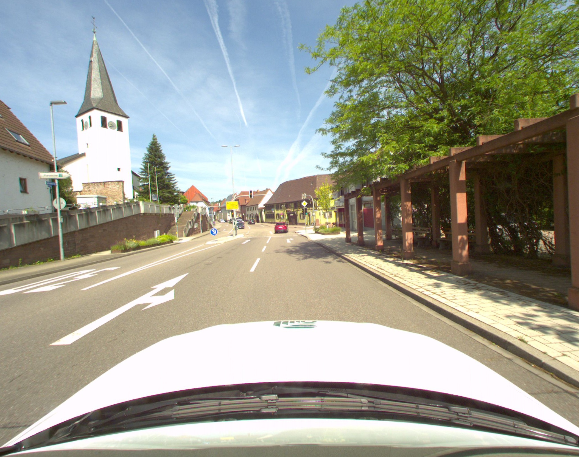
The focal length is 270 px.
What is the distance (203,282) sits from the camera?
6.92 m

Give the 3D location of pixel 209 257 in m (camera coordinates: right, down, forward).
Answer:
(-3.68, 1.29, 12.34)

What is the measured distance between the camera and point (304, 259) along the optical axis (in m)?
11.0

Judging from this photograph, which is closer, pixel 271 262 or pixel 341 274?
pixel 341 274

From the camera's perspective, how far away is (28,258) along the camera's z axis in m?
12.6

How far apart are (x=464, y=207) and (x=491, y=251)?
1754mm

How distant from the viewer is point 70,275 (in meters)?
9.30

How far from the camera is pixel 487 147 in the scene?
205 inches

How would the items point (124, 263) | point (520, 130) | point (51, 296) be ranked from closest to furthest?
point (520, 130)
point (51, 296)
point (124, 263)

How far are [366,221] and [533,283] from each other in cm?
2348

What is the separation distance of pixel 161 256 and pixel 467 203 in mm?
14104

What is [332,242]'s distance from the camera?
17503 mm

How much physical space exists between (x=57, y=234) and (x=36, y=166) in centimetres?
989

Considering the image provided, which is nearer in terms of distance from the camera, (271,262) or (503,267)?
(503,267)

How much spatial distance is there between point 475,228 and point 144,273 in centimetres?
1130

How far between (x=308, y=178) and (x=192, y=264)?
59.8 meters

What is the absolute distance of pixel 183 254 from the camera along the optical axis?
14.2 metres

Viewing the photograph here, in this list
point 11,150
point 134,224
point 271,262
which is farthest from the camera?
point 134,224

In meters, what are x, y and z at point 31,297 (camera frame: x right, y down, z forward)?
(-5.84, 1.54, 6.11)

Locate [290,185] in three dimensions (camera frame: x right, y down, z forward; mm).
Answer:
(219, -11792, 73757)

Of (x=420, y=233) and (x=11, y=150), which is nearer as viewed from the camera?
(x=420, y=233)

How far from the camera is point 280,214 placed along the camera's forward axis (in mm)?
63846

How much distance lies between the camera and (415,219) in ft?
43.6
